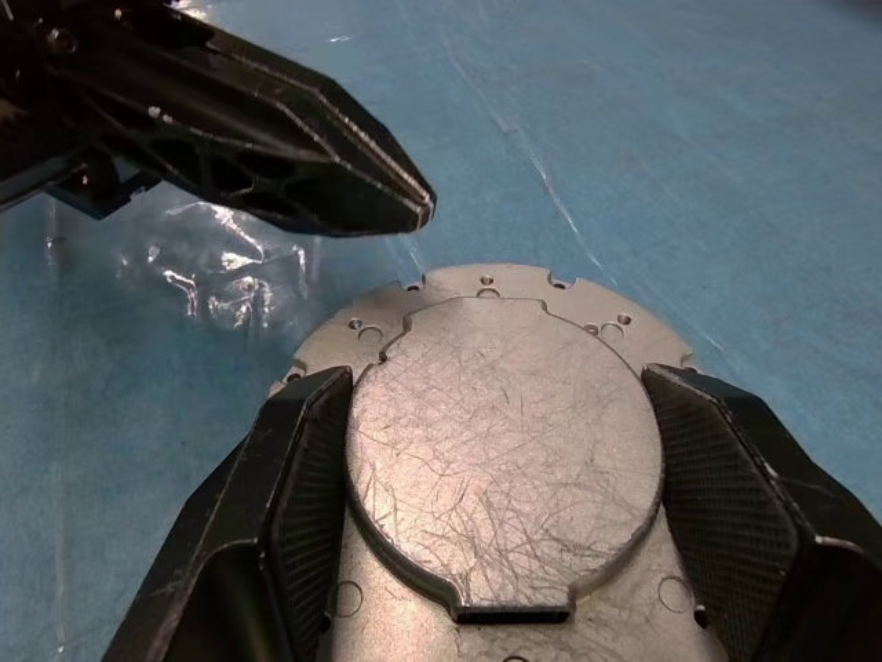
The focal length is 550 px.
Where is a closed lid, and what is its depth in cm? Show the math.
Position in the image: (502, 440)
Endpoints: (387, 359), (615, 553)
Size in pixels = sqrt((615 - 387)^2 + (553 - 359)^2) = 299 px
Real size ≈ 5.0 cm
Distance from the camera = focal length * real size / size in pixels = 550 * 5.0 / 299 = 9.2 cm
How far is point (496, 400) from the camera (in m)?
0.10
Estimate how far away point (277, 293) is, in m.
0.16
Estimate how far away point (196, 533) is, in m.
0.06
